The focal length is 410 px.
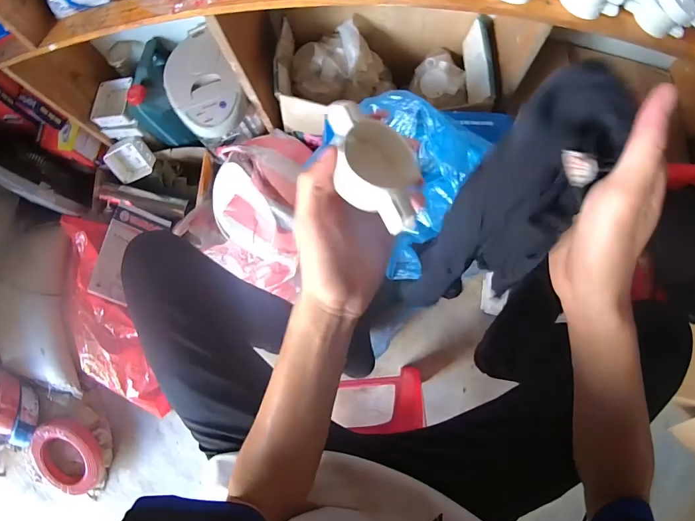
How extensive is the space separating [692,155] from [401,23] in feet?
2.393

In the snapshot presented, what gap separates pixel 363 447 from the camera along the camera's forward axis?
1.697 feet

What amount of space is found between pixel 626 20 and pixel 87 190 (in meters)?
1.452

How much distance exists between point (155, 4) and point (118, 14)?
0.093 m

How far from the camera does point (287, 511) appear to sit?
328mm

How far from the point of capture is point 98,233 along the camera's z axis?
914 mm

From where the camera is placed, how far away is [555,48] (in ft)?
2.277

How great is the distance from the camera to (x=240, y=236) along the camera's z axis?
0.887 metres

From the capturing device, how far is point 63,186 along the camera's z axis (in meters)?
1.051

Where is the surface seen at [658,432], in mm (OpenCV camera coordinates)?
(915, 527, 873)

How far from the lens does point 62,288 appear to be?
3.261 feet

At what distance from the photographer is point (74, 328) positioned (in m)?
0.980

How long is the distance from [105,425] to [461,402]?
112.9 cm

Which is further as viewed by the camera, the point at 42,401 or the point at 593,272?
the point at 42,401

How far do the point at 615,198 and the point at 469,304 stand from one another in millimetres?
927

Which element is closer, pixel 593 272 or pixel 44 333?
pixel 593 272

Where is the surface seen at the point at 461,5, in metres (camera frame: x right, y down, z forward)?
(0.153, -0.345, 0.461)

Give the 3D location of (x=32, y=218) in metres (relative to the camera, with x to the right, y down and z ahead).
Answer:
(-1.021, -0.121, 1.027)

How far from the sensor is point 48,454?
0.932 meters

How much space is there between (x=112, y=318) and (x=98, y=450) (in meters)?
0.481
